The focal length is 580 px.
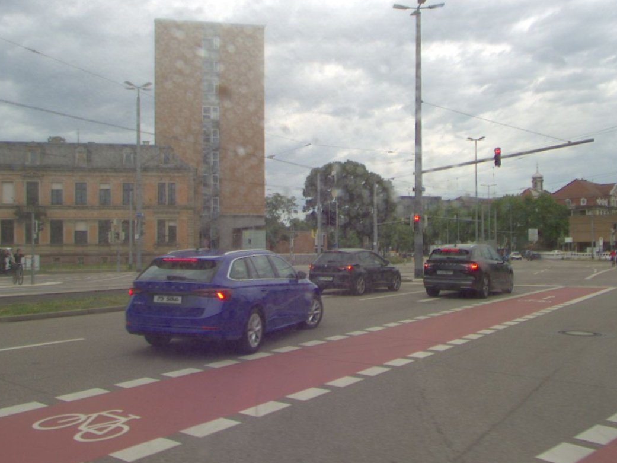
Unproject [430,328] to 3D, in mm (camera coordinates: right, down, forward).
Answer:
(2334, 1793, 11210)

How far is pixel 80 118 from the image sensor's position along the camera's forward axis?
18432 mm

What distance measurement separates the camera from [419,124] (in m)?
30.4

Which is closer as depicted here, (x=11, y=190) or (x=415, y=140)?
(x=415, y=140)

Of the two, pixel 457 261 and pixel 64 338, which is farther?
pixel 457 261

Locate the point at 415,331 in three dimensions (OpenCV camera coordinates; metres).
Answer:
(1.99, 1.80, 10.93)

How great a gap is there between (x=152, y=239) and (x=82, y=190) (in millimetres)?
9578

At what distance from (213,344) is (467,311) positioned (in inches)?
294

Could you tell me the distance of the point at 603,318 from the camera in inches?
516

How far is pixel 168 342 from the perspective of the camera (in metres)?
9.08

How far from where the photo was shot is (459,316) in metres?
13.2

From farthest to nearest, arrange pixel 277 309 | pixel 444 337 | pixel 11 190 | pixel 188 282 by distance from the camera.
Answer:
pixel 11 190
pixel 444 337
pixel 277 309
pixel 188 282

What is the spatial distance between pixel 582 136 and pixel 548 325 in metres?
24.5

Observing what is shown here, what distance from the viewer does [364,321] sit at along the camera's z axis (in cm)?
1212

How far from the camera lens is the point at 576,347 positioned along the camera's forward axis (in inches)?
361

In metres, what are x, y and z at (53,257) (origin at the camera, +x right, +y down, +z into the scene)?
(-28.69, 2.83, 64.54)

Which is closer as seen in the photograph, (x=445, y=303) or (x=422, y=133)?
(x=445, y=303)

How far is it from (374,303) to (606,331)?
614 cm

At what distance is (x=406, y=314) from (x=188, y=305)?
7052mm

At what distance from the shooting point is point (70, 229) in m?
65.0

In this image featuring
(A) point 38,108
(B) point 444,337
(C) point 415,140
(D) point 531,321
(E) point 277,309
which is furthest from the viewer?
(C) point 415,140

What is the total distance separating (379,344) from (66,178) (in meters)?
63.2

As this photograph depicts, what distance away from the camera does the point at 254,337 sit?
8379 mm
